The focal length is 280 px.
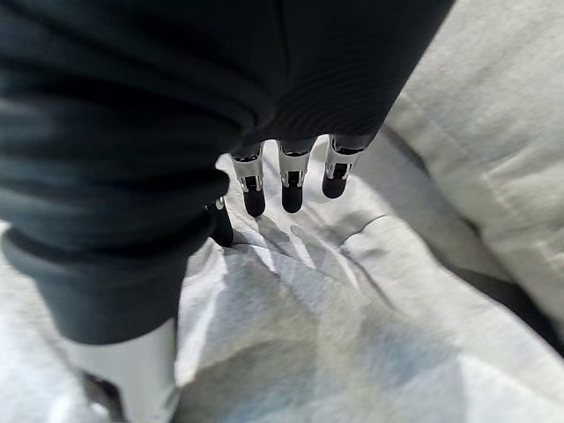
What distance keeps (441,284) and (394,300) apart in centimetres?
4.0

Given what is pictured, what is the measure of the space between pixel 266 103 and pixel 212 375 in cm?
11.1

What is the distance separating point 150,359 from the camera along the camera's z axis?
7.4cm

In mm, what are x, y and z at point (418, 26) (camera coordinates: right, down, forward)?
(32, -43, 60)

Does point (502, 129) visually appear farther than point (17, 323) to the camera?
Yes

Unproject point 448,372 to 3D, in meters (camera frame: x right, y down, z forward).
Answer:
(0.102, 0.083, 0.157)

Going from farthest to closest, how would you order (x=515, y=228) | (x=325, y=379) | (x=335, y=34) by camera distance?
(x=515, y=228), (x=325, y=379), (x=335, y=34)

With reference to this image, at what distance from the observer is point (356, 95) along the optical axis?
0.258ft

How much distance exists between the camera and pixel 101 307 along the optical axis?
0.198 ft

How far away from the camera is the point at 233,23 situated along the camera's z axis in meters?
0.048

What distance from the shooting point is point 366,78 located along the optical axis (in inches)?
2.89

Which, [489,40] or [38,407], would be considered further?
[489,40]

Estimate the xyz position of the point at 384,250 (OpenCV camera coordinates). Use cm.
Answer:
(8.6, 1.9, 20.5)

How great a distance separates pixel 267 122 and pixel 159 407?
0.288ft

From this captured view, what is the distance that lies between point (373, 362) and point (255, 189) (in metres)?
0.116

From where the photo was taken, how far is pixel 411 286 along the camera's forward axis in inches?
7.56

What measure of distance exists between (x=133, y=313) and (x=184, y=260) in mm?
16

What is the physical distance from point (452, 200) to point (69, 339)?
0.252m

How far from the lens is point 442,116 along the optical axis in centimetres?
18.9

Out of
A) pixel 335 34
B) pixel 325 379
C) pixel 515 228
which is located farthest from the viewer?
pixel 515 228

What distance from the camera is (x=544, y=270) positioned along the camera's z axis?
178mm

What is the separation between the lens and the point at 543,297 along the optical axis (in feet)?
0.611

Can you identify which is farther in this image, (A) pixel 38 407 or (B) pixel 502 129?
(B) pixel 502 129
